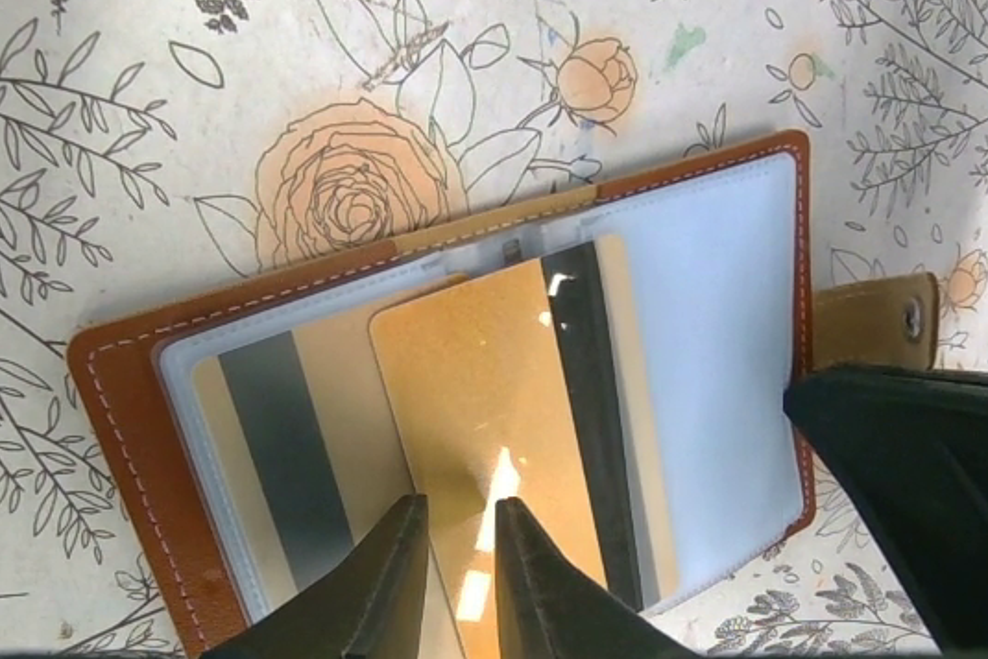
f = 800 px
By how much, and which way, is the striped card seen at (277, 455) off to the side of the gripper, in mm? Left by 31 millimetres.
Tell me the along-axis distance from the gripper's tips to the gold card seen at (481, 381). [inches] 0.8 inches.
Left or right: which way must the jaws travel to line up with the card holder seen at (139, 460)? Left.
